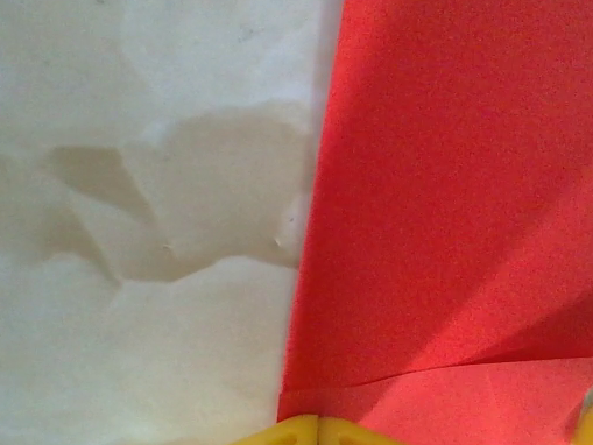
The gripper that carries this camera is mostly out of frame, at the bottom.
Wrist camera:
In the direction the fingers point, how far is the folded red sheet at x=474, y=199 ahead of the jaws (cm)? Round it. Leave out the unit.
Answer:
2
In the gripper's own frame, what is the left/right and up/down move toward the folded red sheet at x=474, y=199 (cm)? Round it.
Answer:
3 to the right / 4 up
